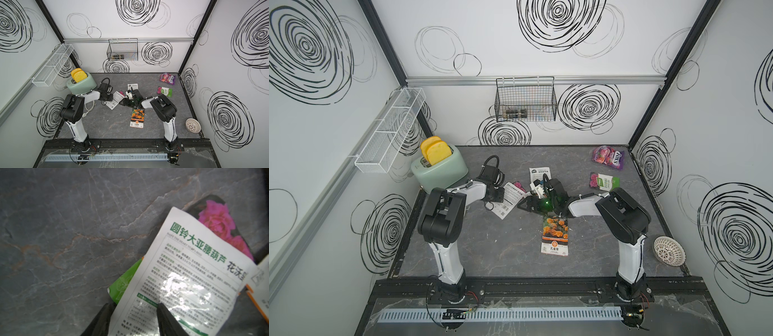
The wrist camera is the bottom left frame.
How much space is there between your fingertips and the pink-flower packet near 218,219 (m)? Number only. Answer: 0.120
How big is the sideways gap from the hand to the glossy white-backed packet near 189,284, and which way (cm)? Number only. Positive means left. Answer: -5.0
